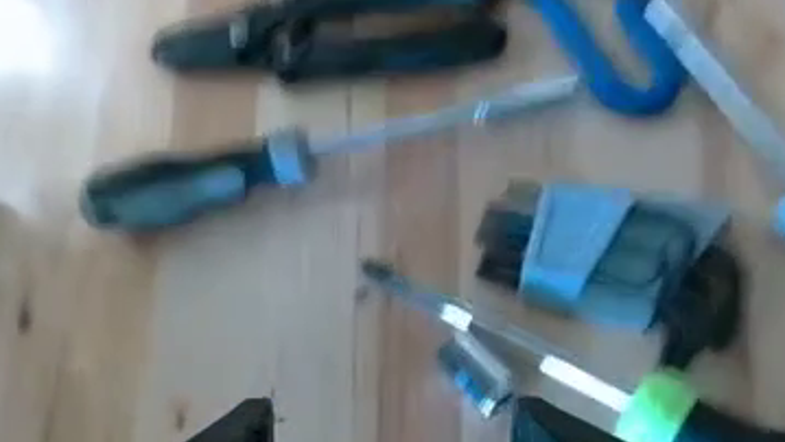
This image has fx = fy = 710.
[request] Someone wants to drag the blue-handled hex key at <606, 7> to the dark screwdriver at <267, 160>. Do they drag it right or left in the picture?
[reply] Left.
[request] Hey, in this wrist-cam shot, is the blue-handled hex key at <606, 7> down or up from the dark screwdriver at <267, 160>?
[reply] Up.
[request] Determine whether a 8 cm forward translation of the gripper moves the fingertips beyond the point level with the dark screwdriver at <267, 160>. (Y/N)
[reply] N.
